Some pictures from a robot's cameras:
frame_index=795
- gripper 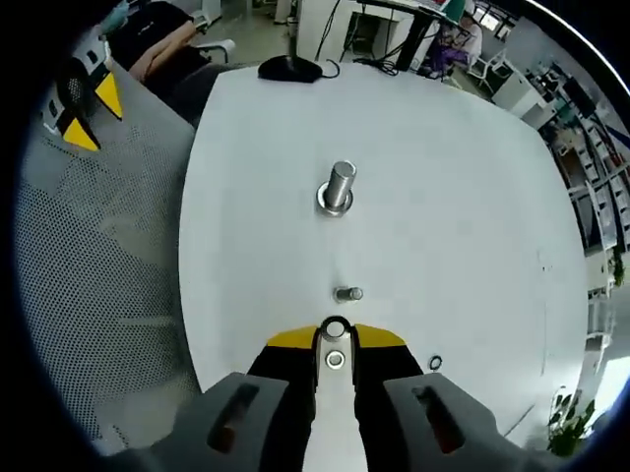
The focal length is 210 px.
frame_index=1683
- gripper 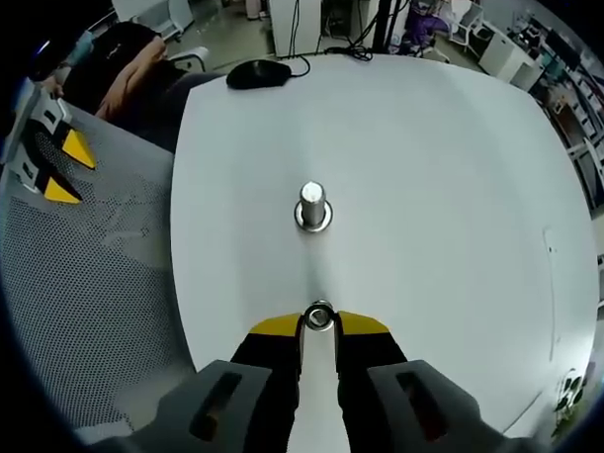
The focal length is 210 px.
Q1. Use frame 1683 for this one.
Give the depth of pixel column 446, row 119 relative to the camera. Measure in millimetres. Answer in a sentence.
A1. Relative to the camera, pixel column 446, row 119 sits at a depth of 249 mm.

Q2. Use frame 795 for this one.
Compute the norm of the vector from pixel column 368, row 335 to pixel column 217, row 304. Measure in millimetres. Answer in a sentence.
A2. The actual distance between pixel column 368, row 335 and pixel column 217, row 304 is close to 154 mm.

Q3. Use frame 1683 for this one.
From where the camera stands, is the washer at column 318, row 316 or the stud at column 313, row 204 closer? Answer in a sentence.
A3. The washer at column 318, row 316 and the stud at column 313, row 204 differ in depth, and the closer of them is the washer.

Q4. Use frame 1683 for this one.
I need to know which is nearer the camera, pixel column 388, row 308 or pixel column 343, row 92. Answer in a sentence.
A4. Between pixel column 388, row 308 and pixel column 343, row 92, the one more in the foreground is pixel column 388, row 308.

